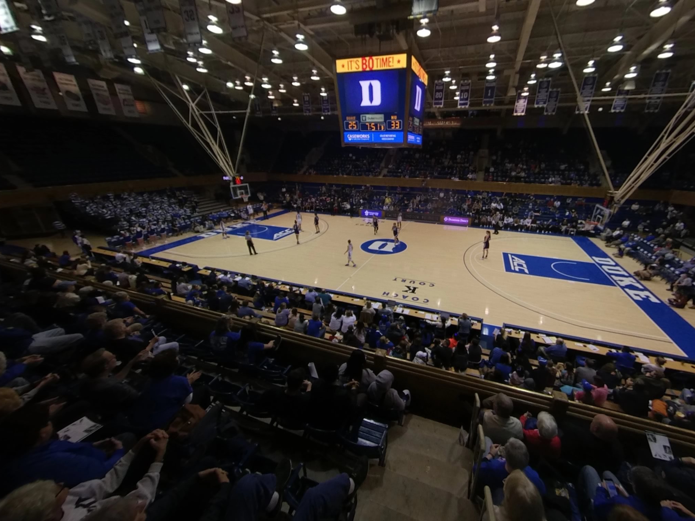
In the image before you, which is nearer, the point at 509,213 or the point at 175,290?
the point at 175,290

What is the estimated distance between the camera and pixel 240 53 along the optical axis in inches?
728

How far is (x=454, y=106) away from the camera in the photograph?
89.8 feet

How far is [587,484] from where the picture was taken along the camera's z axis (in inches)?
114

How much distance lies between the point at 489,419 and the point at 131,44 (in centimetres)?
1674

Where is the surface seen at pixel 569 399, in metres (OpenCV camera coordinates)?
(4.05, 2.49, 4.93)

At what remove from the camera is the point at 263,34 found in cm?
1312

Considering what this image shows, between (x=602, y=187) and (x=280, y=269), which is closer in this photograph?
(x=280, y=269)

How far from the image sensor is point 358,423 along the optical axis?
3.99 meters

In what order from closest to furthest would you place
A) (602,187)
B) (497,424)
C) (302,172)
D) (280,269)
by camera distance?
(497,424), (280,269), (602,187), (302,172)

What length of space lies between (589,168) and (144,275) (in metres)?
33.9

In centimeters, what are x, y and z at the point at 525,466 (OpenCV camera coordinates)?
(178, 203, 277)

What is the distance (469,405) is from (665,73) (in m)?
18.5

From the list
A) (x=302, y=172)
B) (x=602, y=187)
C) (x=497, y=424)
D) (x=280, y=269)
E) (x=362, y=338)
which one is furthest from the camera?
(x=302, y=172)

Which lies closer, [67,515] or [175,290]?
[67,515]

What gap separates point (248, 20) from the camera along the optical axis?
1347cm

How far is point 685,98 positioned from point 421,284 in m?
24.2

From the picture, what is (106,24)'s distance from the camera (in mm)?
14863

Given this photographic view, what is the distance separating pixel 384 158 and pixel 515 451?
34.9 metres

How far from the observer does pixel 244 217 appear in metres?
28.7

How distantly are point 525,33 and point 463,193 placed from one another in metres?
17.9

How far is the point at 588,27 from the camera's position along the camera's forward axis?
11783 millimetres

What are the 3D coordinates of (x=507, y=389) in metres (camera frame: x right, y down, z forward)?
(2.28, 1.79, 3.95)
